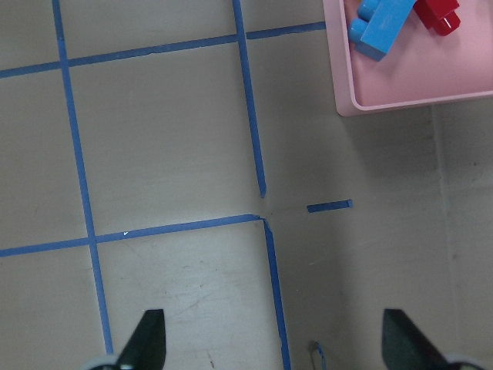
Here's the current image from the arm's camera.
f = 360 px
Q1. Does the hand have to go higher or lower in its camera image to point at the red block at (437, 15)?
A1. Going by the hand-eye camera, the hand must shift toward the red block at (437, 15) up.

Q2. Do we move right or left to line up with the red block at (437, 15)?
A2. In the photo, the red block at (437, 15) is found to the right of the gripper.

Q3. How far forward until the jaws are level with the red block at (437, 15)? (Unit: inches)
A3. In the pointing direction, the distance still to close between the jaws and the red block at (437, 15) is 12.0 inches.

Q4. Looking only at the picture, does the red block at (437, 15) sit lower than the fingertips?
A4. No.

